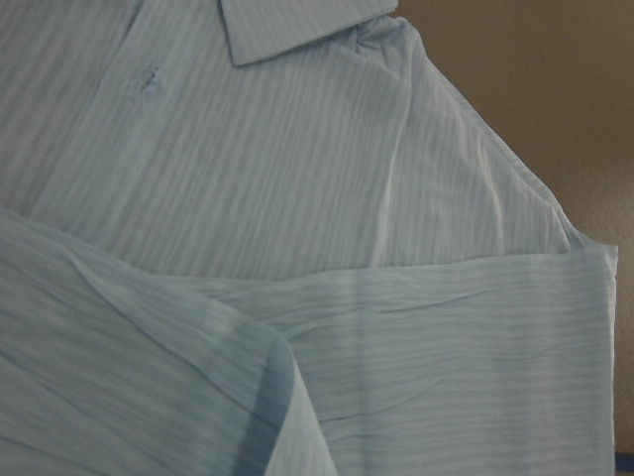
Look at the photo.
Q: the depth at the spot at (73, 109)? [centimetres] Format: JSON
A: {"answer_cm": 16.6}
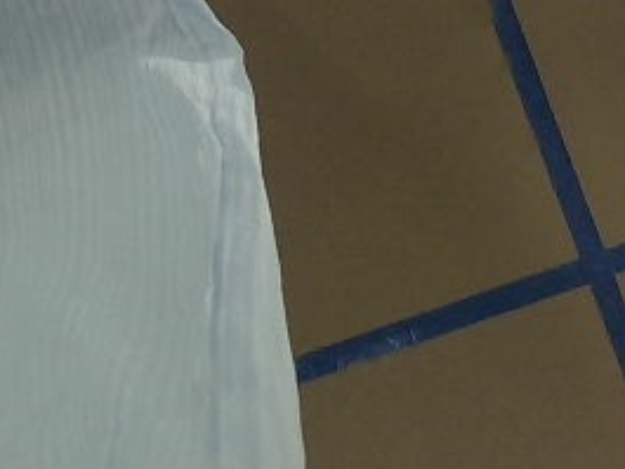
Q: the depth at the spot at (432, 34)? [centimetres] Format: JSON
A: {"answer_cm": 42.3}
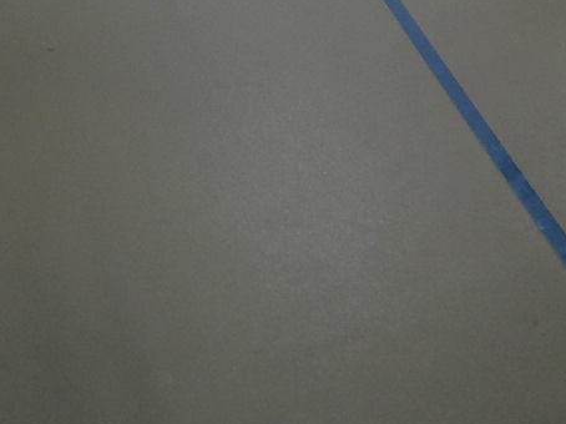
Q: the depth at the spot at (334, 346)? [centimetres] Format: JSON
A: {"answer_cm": 25.4}
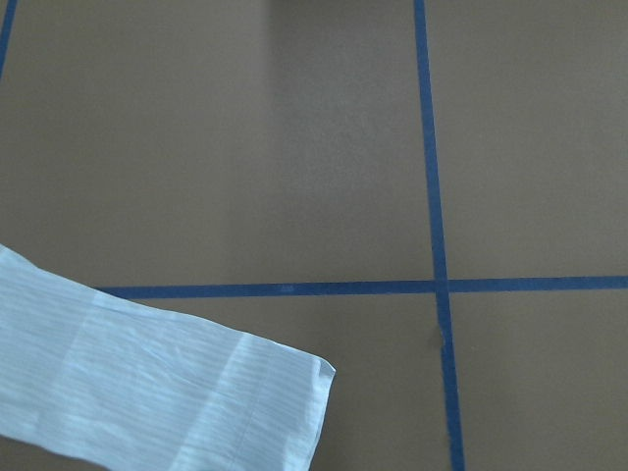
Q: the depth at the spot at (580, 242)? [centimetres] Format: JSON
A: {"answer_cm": 35.6}
